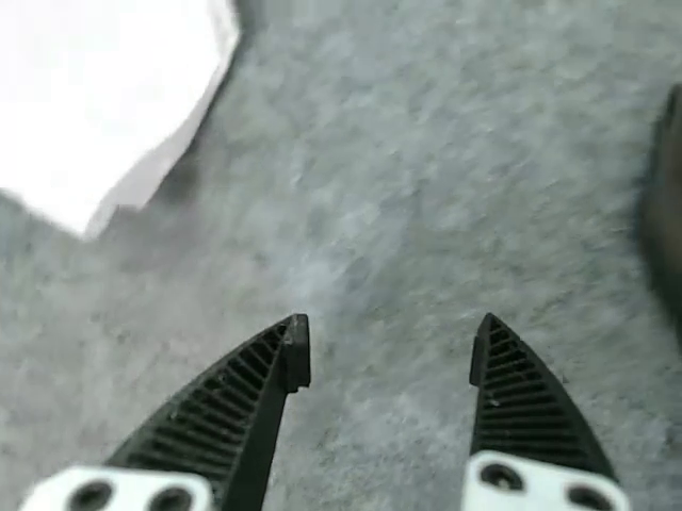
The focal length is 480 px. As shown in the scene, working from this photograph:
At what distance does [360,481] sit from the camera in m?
0.15

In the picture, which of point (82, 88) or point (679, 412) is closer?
point (82, 88)

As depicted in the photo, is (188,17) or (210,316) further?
(210,316)

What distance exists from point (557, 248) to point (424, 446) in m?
0.07

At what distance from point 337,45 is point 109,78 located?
0.06m

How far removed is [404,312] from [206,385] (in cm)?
6.4

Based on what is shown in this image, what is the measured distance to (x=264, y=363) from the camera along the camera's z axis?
107 mm

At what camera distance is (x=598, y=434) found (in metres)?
0.14

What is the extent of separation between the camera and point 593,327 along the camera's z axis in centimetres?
13.8

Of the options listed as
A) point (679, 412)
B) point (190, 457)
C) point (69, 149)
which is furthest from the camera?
point (679, 412)

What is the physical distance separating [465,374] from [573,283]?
4.0 cm

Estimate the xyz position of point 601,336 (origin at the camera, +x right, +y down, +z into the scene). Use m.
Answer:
(0.077, 0.025, 0.138)

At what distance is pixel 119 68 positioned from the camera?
0.12 metres

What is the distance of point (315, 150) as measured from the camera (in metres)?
0.13

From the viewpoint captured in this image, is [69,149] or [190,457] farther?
[69,149]

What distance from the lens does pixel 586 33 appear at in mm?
123

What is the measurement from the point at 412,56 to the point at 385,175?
31 mm

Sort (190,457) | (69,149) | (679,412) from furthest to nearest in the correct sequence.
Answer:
1. (679,412)
2. (69,149)
3. (190,457)

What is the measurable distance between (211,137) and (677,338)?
143 millimetres

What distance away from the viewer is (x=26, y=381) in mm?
154

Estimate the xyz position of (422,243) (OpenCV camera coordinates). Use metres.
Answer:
(0.026, -0.002, 0.137)

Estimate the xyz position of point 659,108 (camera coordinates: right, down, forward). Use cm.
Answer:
(8.5, -3.7, 12.5)

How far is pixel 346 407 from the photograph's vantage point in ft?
0.48
